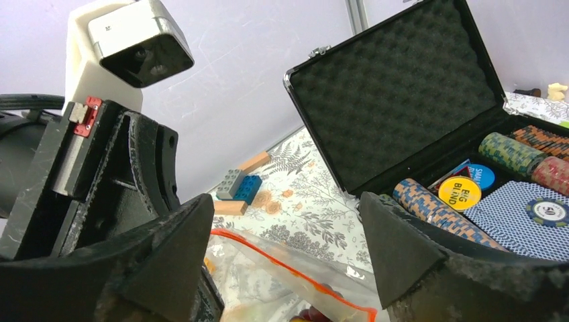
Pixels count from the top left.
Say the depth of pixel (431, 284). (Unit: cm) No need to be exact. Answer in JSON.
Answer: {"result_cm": 8}
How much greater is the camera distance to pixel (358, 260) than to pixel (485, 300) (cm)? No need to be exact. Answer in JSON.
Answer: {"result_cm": 34}
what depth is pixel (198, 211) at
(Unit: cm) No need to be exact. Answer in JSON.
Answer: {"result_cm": 13}
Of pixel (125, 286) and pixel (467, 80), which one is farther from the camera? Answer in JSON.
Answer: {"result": "pixel (467, 80)"}
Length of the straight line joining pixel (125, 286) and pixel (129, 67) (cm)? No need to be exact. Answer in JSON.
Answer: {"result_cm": 13}
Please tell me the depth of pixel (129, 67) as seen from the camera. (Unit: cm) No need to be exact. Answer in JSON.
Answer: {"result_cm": 16}
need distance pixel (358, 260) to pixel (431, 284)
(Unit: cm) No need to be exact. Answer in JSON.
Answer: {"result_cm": 34}
